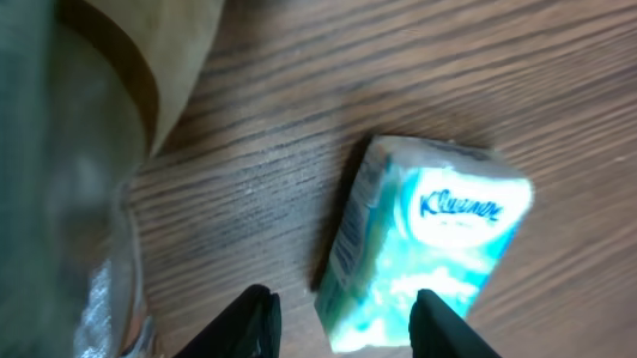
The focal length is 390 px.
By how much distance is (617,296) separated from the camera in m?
0.22

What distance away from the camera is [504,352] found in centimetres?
22.5

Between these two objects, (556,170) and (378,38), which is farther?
(556,170)

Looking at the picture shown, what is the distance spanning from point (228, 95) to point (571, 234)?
0.17 metres

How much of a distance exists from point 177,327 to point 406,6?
134 millimetres

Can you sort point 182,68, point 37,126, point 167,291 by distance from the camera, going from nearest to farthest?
point 37,126
point 182,68
point 167,291

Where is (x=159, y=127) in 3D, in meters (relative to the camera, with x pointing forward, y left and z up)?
(0.097, 0.038, 0.013)

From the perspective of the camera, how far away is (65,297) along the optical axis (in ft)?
0.27

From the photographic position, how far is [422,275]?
11.7 centimetres

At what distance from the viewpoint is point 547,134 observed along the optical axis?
0.14 meters

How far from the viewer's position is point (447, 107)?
0.12 m

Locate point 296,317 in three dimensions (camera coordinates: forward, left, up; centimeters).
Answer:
(16.1, 0.9, -5.6)

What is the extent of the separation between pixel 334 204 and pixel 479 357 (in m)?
0.08

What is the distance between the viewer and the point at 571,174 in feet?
0.51

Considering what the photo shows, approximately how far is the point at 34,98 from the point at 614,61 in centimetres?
16.6

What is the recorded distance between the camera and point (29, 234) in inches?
2.81

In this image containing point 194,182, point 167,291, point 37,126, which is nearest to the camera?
point 37,126

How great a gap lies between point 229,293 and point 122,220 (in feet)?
0.19

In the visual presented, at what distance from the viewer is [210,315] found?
0.15 metres

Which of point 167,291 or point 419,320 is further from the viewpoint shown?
point 167,291

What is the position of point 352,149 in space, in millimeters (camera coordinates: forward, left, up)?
(123, -11, 10)

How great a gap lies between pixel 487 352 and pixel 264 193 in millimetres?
79

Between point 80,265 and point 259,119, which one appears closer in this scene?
point 80,265
